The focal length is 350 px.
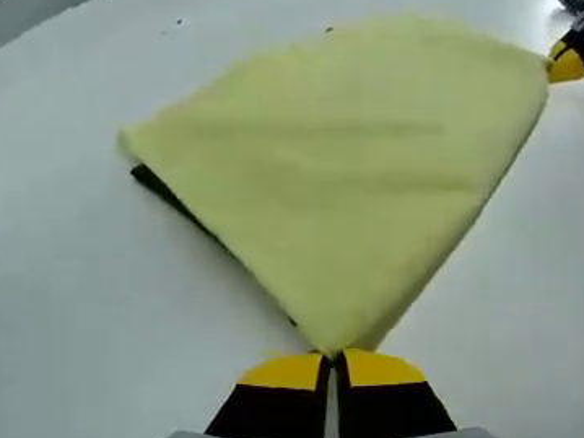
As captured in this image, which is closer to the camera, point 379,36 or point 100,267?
point 100,267

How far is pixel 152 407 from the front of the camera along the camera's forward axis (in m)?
0.122

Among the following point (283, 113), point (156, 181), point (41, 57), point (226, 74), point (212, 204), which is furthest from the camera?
point (41, 57)

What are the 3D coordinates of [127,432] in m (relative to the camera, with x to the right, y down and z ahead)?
(-0.071, 0.092, 0.115)

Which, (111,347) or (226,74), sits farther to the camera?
(226,74)

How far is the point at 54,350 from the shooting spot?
0.137 m

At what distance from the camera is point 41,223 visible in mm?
190

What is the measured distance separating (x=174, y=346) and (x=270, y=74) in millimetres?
219

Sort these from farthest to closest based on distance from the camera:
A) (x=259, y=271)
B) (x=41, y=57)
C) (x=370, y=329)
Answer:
(x=41, y=57), (x=259, y=271), (x=370, y=329)

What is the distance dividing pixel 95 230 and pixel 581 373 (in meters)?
0.275

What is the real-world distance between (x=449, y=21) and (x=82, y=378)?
501mm

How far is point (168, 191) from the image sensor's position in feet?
0.644

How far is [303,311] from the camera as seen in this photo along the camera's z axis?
13.8cm

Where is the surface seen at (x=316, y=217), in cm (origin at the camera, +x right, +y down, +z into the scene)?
(1.2, -0.1, 16.8)

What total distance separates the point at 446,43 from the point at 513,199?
0.715ft

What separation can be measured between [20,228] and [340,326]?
221 millimetres

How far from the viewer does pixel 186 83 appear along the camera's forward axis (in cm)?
28.2

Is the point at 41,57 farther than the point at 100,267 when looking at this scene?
Yes

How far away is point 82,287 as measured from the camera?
0.160 m

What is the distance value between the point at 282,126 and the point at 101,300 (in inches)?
5.85

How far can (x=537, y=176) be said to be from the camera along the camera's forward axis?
7.44 inches

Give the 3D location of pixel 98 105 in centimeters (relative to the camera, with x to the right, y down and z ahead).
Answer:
(-18.6, -10.4, 27.7)

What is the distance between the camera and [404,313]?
0.142 meters
